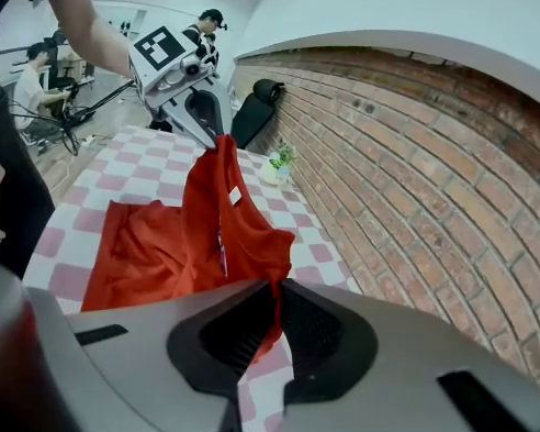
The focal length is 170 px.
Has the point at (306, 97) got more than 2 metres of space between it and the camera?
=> No
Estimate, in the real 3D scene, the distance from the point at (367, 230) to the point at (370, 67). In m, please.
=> ~0.602 metres
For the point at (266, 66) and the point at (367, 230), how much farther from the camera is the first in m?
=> About 0.862 metres further away.
